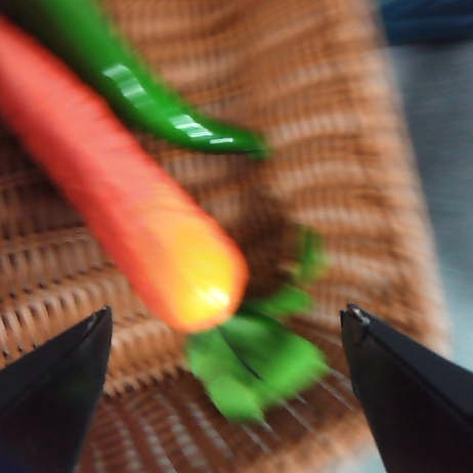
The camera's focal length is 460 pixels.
From the tips of the fingers, how far is it to the carrot at 114,197, in cm? Number only. 6.1
Give the distance from the end effector fingertips to the green pepper at 130,79. (in cm) Number only. 10.0
